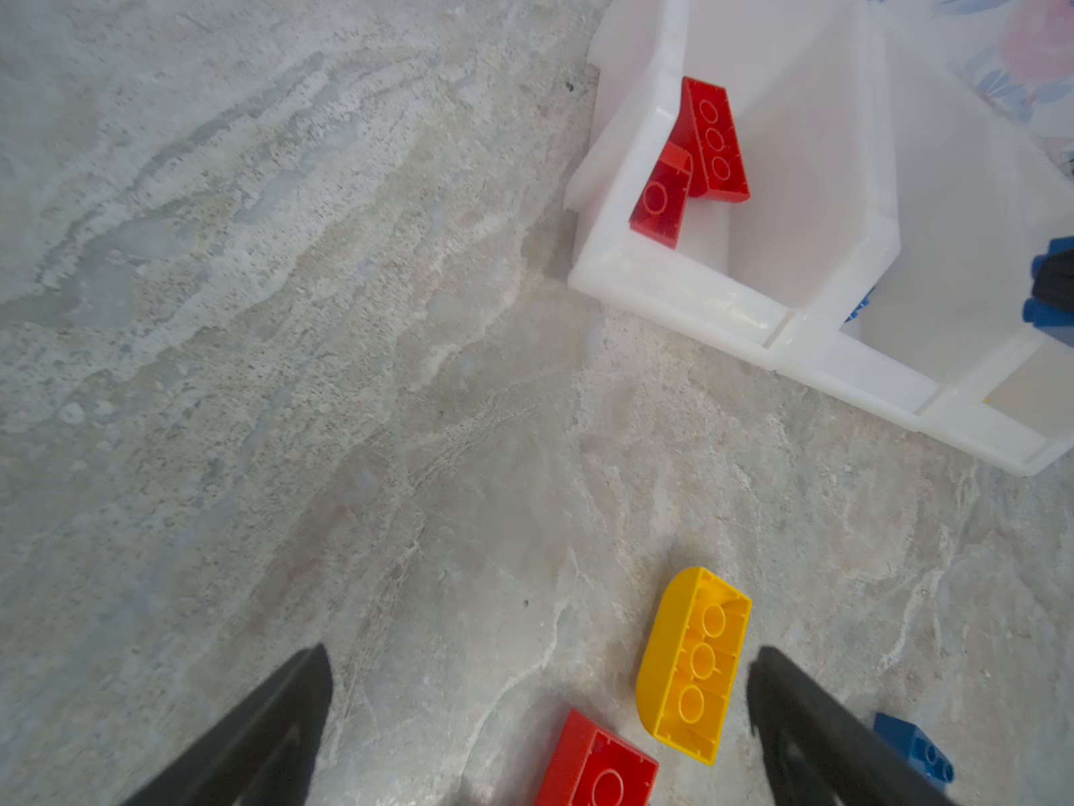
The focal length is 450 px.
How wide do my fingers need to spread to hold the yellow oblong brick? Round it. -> 4 centimetres
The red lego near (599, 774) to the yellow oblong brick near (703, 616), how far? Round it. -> 7 centimetres
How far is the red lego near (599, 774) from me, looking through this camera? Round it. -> 16 centimetres
